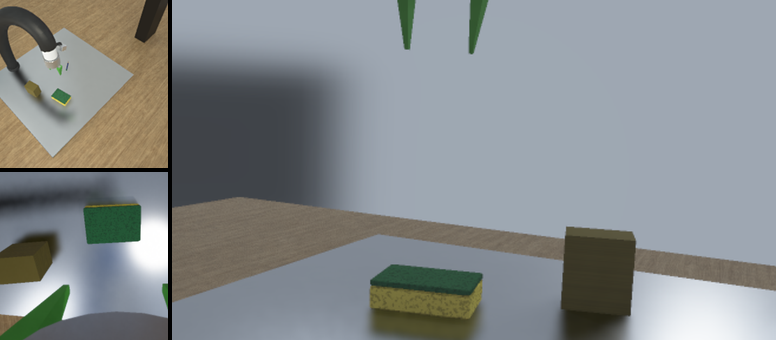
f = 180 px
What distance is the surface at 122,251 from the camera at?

0.401m.

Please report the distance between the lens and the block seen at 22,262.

0.345m.

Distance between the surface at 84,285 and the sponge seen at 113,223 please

0.177m.

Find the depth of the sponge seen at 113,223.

0.348m.

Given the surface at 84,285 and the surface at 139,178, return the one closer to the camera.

The surface at 139,178.

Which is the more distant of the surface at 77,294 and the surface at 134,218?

The surface at 77,294.

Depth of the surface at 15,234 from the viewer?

0.416m.

